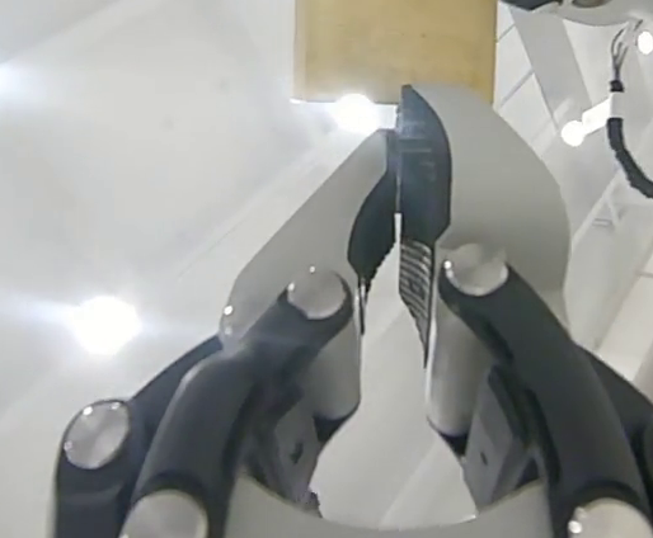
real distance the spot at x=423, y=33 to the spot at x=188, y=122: 4.21 m
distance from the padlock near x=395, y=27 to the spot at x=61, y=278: 3.98 m
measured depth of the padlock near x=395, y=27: 0.13 m
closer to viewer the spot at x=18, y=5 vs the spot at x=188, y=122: the spot at x=18, y=5
